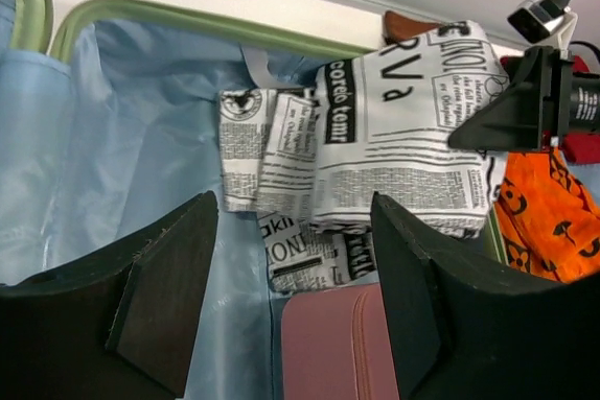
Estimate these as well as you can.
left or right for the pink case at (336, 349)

right

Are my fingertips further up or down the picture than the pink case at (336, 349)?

up

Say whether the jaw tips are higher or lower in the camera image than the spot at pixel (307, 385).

higher

